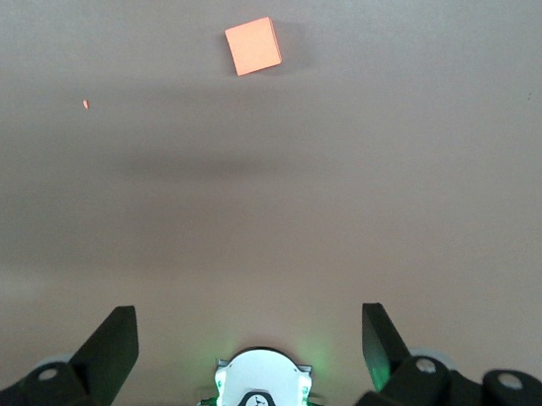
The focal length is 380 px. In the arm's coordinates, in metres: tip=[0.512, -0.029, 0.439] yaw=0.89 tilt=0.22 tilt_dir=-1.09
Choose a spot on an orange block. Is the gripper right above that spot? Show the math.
Orange block: pixel (254, 47)
Where the gripper would land: (291, 117)
Offset right in the image: about -0.047 m
Offset up in the image: about 0.102 m
Image right, in the arm's axes = (cos(yaw), sin(yaw)) = (cos(0.89), sin(0.89)) = (0.629, 0.777)
Image up, in the arm's axes = (-sin(yaw), cos(yaw)) = (-0.777, 0.629)
Move = offset right * image right + offset up * image up = -0.047 * (0.629, 0.777) + 0.102 * (-0.777, 0.629) = (-0.109, 0.028) m
Target = tip + move = (0.512, -0.029) + (-0.109, 0.028) = (0.403, -0.001) m
Length of the move = sqrt((-0.109)^2 + 0.028^2) = 0.113 m
Lined up (within 0.02 m)? 0.113 >= 0.02, so no
